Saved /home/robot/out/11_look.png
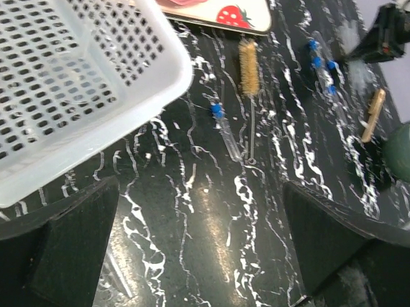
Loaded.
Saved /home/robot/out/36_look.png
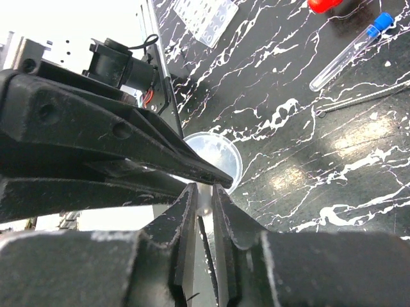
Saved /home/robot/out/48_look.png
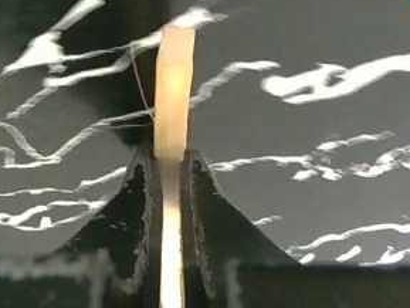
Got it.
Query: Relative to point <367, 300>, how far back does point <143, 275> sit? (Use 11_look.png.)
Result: Roughly 23.5 cm.
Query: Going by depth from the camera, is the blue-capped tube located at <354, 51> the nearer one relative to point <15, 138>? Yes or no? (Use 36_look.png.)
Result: No.
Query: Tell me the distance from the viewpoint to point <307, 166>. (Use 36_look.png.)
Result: Its depth is about 26.8 cm.
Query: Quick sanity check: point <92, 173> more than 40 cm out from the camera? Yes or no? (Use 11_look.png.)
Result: No.
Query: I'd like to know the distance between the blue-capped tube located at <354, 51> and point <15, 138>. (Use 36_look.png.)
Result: Roughly 28.5 cm.
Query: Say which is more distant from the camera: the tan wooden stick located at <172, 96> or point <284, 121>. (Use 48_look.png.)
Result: That would be point <284, 121>.
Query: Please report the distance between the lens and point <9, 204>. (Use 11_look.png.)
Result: 17.9 cm, roughly.
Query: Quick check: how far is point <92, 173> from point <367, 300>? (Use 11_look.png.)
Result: About 28.7 cm, straight-line.
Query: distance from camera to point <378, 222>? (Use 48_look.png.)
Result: It's roughly 23.1 cm from the lens.
